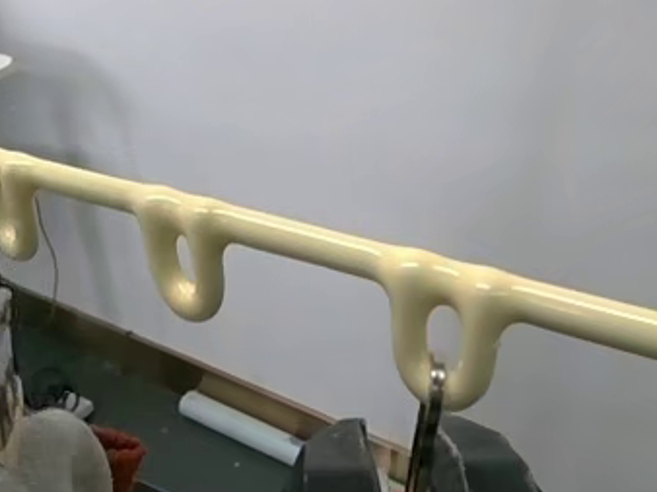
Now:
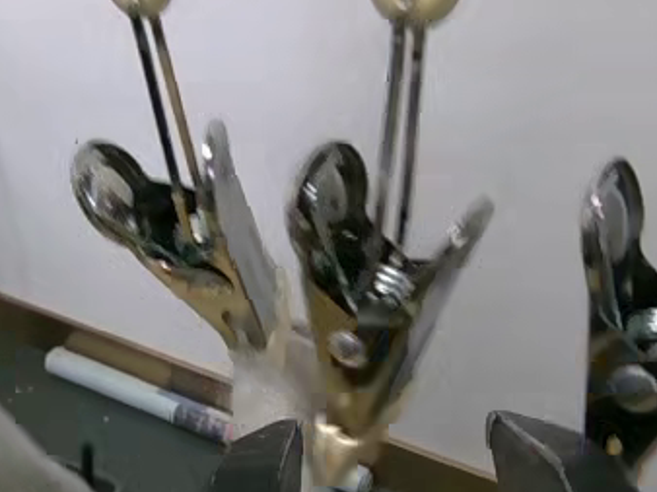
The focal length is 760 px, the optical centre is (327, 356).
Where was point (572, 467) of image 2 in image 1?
on the gripper
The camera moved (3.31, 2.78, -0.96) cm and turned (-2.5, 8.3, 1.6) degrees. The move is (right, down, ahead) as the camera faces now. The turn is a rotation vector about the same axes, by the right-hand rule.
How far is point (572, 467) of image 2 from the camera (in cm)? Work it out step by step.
Match in image 1: it moves with the camera, so can't triangulate
Depth ≈ 8.1 cm
